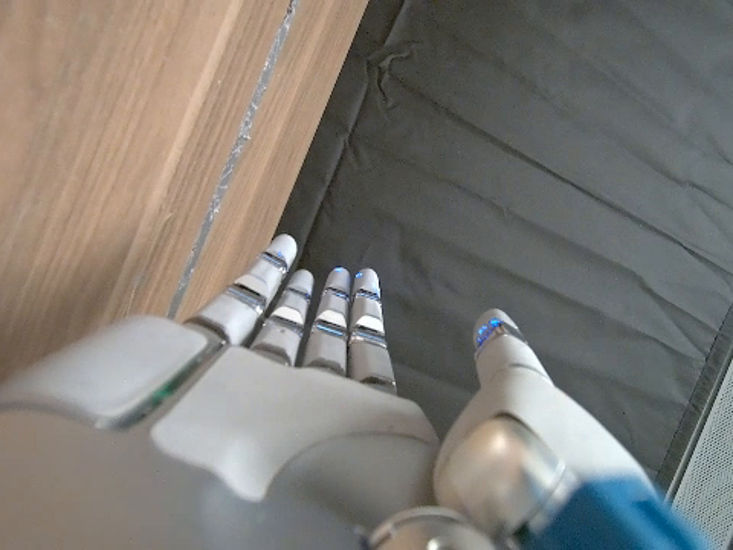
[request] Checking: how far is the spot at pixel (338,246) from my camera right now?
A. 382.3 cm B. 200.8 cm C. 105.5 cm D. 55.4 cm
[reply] D
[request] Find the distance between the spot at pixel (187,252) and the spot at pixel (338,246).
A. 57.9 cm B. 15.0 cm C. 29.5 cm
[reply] C
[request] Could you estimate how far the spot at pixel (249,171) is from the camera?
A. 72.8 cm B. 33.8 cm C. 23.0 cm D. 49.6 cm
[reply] B
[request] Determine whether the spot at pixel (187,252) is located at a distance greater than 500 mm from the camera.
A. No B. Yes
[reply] A
